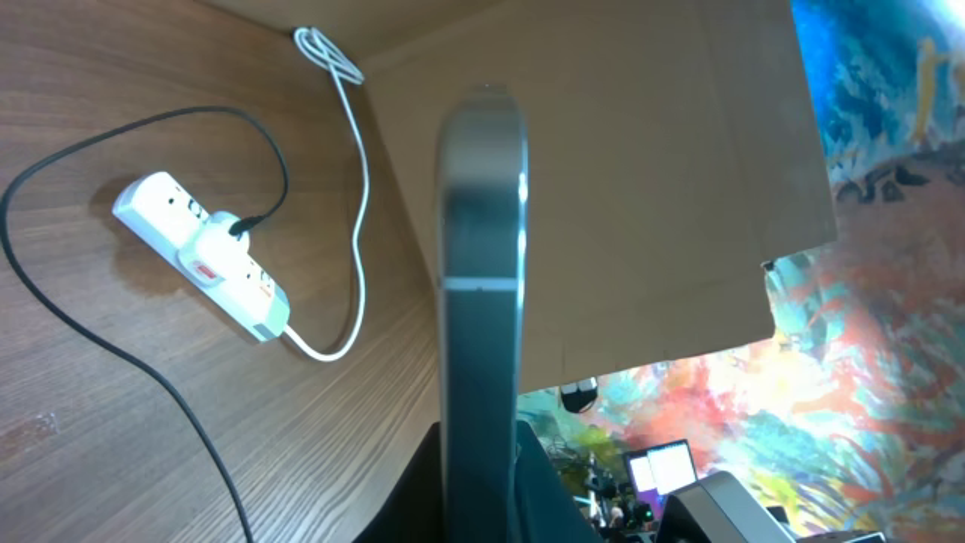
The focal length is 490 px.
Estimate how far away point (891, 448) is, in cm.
231.2
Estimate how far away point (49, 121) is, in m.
0.39
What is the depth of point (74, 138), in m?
0.41
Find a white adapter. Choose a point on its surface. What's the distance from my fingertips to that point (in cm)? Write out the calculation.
Where the fingertips would meet: pixel (478, 446), depth ≈ 9.5 cm
White adapter: pixel (186, 233), depth ≈ 45.3 cm
Forward = object depth - fingertip depth = 45.3 - 9.5 = 35.8 cm
Right of the fingertips ≈ -27.6 cm
Down from the fingertips ≈ -7.2 cm
Straight-line distance = √(forward² + right² + down²) = √(35.8² + (-27.6)² + (-7.2)²) = 45.8 cm
